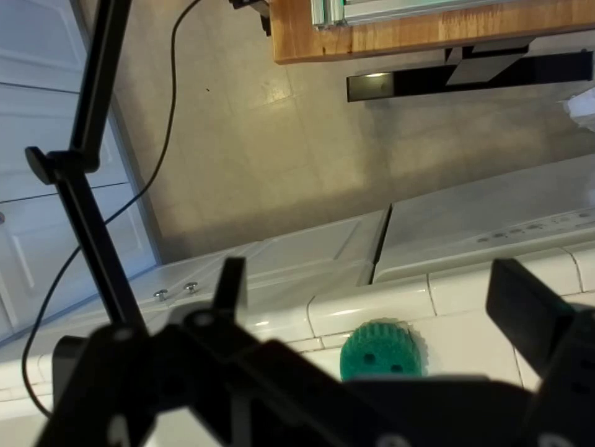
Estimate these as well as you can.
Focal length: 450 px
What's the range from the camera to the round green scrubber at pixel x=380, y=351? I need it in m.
0.55
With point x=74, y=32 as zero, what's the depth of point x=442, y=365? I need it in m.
-1.03
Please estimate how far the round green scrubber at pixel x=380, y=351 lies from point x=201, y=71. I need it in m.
1.34
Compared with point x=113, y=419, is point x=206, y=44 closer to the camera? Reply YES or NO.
NO
